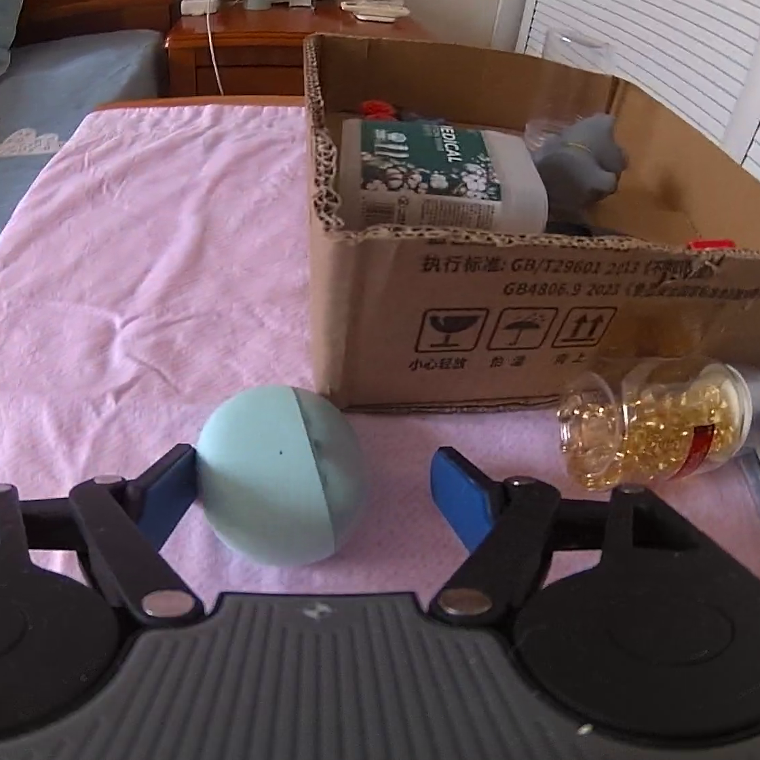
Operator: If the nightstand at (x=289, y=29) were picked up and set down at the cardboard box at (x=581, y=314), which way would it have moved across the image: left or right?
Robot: right
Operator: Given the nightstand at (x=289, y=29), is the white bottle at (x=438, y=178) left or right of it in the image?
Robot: right
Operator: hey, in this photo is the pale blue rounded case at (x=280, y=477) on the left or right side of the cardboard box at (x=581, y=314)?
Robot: left
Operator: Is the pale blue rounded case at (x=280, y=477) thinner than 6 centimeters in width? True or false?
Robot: true
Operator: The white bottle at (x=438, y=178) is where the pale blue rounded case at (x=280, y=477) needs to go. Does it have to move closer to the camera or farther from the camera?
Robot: farther
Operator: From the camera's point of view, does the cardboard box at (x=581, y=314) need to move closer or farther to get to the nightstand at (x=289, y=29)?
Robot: farther
